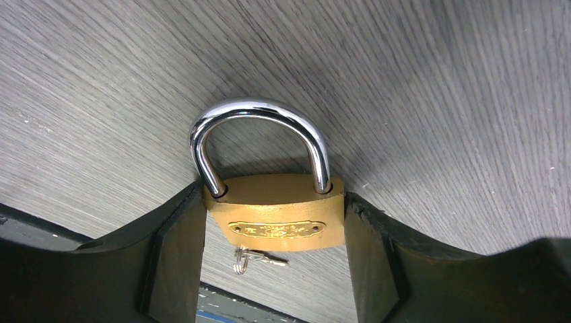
Operator: Does the padlock at [276, 211] fit in 10 cm of space side to side? True or false?
Robot: true
